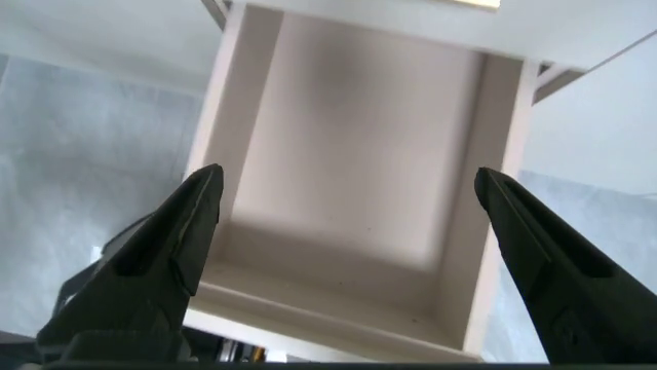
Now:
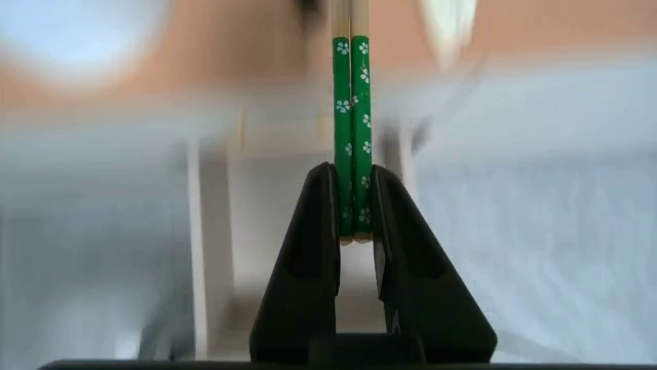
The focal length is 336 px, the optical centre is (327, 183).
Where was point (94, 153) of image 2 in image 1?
out of view
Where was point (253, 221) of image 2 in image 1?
[278, 143]
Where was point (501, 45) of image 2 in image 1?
out of view
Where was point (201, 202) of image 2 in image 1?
[225, 81]
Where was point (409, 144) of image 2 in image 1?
[529, 96]
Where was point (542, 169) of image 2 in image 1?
[623, 211]
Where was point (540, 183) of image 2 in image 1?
[614, 226]
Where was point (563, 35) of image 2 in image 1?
out of view
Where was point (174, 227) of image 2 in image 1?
[182, 140]
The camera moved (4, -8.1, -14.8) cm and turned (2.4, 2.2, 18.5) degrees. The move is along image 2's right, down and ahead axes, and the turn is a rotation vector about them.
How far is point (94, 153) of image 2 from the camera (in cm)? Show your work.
In image 1: out of view, so can't triangulate
Depth ≈ 45.3 cm
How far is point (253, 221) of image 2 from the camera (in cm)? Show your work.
In image 1: (278, 143)
Lens distortion: small
Corrected for the turn = (278, 143) rotated by (-2.4, -2.2, -18.5) degrees = (257, 176)
Disparity in y = 176 - 221 = -45 px
Pixels from centre = 176 - 183 = -7 px
Depth = (focal length · move down - pixels from centre · move ahead) / disparity = (336 · (-8.1) - (-7) · (-14.8)) / (-45) = (-2721.6 - 103.6) / (-45) = -2825.2 / (-45) = 62.8 cm
